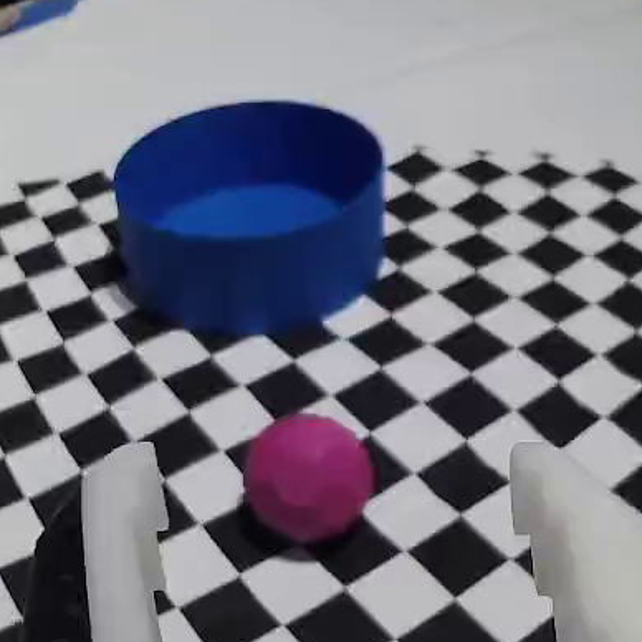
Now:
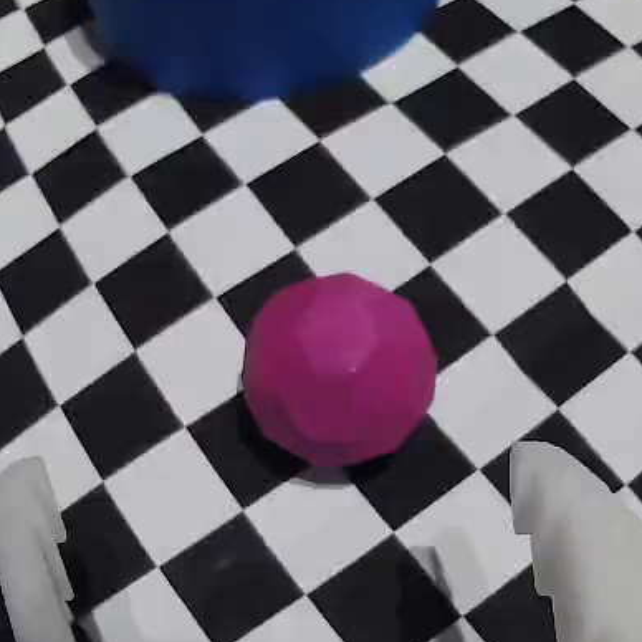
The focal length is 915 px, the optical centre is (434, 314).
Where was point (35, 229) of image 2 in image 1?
[90, 407]
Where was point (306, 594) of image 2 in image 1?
[283, 625]
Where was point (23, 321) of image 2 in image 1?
[81, 462]
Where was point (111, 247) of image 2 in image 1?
[146, 420]
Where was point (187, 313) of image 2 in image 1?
[202, 460]
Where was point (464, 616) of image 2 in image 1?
[396, 639]
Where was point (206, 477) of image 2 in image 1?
[214, 555]
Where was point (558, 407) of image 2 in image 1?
[460, 514]
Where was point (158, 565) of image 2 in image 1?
[178, 606]
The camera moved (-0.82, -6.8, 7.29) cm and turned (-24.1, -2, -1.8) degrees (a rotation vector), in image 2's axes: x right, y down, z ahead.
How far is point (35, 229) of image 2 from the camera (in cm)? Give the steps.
In image 1: (90, 407)
Lens distortion: too large to triangulate
Depth: about 19.0 cm
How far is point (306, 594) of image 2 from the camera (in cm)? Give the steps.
In image 1: (283, 625)
Lens distortion: too large to triangulate
Depth: about 15.7 cm
